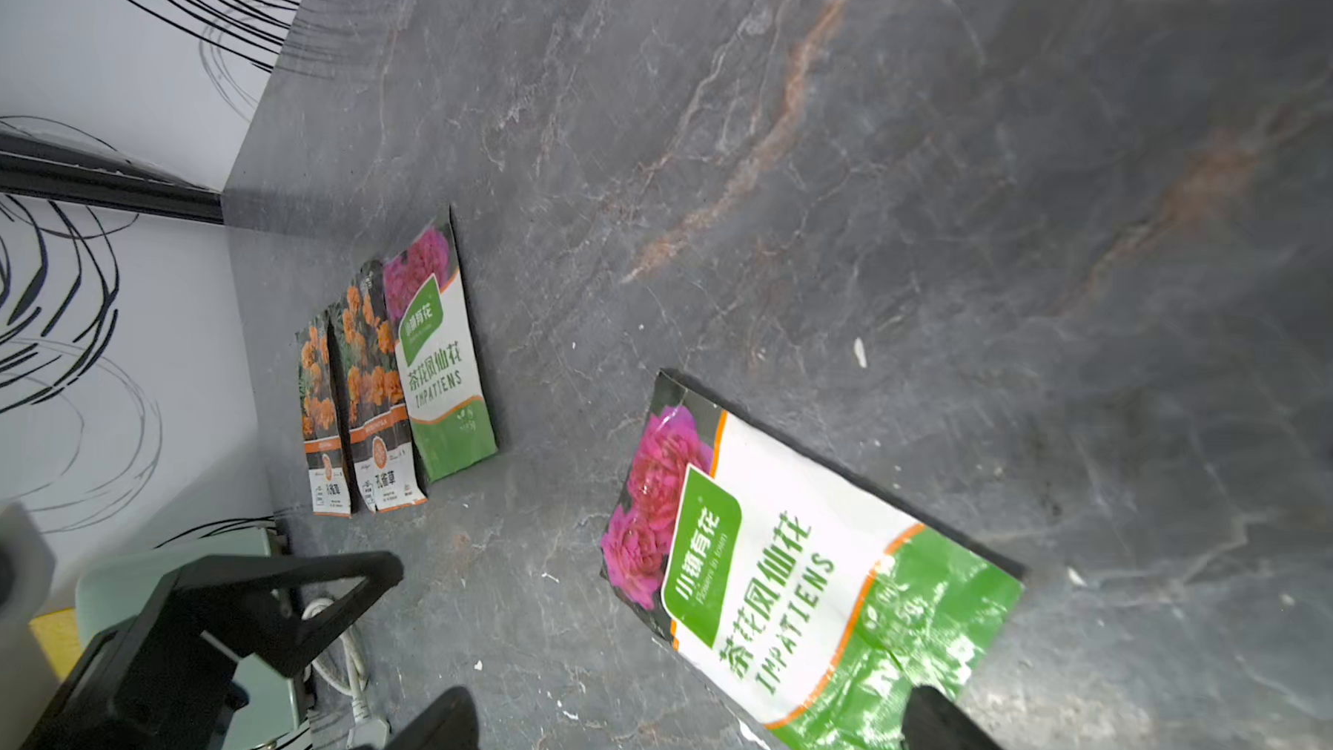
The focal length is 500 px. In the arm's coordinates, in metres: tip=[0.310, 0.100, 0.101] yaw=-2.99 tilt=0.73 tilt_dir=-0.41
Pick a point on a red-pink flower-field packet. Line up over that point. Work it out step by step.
Red-pink flower-field packet: at (815, 599)
Going straight down, the gripper lands at: (863, 564)
Error right in the picture ≈ -0.016 m
Error up in the picture ≈ -0.016 m
Picture right, in the arm's axes = (cos(yaw), sin(yaw)) = (cos(-2.99), sin(-2.99)) = (-0.989, -0.151)
Picture up, in the arm's axes = (-sin(yaw), cos(yaw)) = (0.151, -0.989)
Move = error right × picture right + error up × picture up = -0.016 × (-0.989, -0.151) + (-0.016) × (0.151, -0.989) = (0.013, 0.018) m
Goal = tip + move = (0.310, 0.100) + (0.013, 0.018) = (0.323, 0.118) m
Distance to move = √(0.013² + 0.018²) = 0.022 m
Lined up already (within 0.02 m)? 0.022 ≥ 0.02, so no
